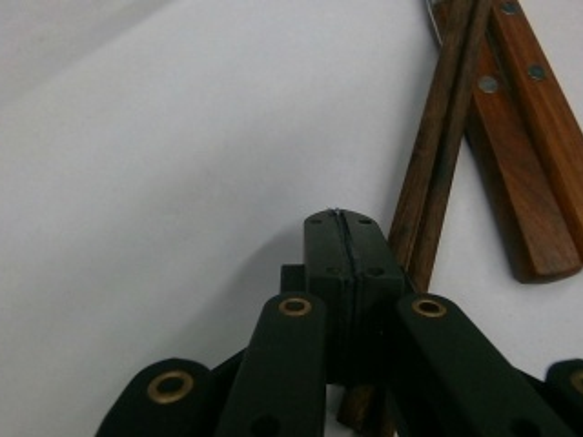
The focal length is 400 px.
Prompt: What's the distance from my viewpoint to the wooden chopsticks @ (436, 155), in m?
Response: 0.121 m

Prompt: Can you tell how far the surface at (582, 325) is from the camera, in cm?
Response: 10.9 cm

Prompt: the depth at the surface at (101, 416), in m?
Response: 0.105 m

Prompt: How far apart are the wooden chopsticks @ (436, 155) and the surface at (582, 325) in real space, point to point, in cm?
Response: 6.3 cm

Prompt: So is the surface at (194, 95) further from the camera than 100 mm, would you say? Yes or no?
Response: Yes

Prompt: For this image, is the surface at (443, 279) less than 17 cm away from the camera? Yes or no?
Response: Yes

